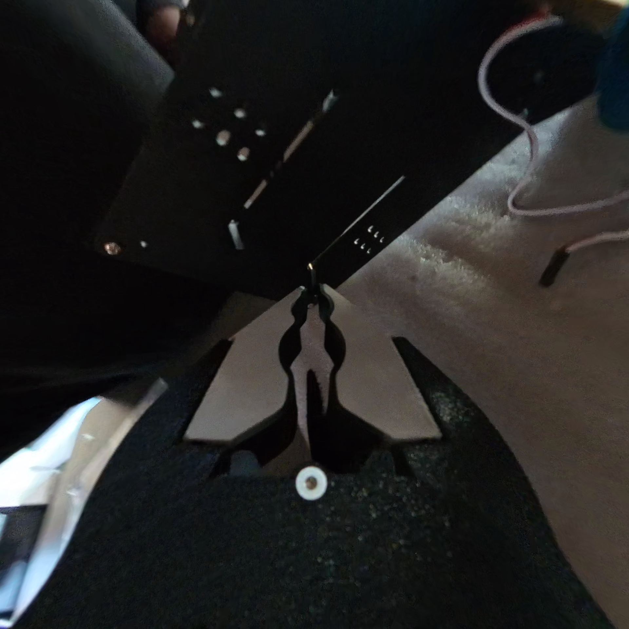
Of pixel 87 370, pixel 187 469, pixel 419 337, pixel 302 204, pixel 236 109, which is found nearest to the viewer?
pixel 187 469

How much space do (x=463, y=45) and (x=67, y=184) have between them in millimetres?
214

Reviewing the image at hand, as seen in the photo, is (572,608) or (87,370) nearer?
(572,608)

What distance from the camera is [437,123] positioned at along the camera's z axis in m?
0.105

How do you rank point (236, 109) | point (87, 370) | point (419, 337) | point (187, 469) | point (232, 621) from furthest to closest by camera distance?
point (87, 370)
point (419, 337)
point (236, 109)
point (187, 469)
point (232, 621)

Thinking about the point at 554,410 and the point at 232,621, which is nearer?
the point at 232,621

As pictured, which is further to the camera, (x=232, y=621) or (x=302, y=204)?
(x=302, y=204)

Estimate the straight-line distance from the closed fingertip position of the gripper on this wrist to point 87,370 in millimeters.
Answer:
212

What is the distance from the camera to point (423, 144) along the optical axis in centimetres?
11.1

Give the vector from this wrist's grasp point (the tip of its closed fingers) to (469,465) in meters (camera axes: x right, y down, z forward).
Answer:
(0.035, 0.048, -0.094)

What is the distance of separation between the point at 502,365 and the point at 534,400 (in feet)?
0.053

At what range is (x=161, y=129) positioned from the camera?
0.248 ft

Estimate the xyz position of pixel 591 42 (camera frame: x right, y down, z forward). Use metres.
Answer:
(0.100, -0.098, 0.095)

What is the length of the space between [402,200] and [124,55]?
0.212 metres

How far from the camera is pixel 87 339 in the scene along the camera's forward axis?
0.205 metres

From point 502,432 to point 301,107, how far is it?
13.8cm

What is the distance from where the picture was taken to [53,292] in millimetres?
174

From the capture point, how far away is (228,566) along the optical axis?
41 millimetres

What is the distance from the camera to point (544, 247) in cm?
11.6

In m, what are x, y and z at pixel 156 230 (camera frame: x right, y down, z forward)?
(-0.059, -0.032, 0.099)

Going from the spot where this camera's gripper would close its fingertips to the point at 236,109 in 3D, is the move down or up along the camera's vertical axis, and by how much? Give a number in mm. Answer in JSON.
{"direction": "up", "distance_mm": 46}

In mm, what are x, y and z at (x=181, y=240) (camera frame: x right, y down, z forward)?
(-53, -30, 106)

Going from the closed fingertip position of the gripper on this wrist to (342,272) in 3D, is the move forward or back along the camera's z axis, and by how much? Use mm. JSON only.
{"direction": "forward", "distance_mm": 20}

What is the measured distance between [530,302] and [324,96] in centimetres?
11.3

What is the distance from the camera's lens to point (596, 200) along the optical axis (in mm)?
110

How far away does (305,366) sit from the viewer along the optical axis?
0.179 meters

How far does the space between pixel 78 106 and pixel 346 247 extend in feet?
0.593
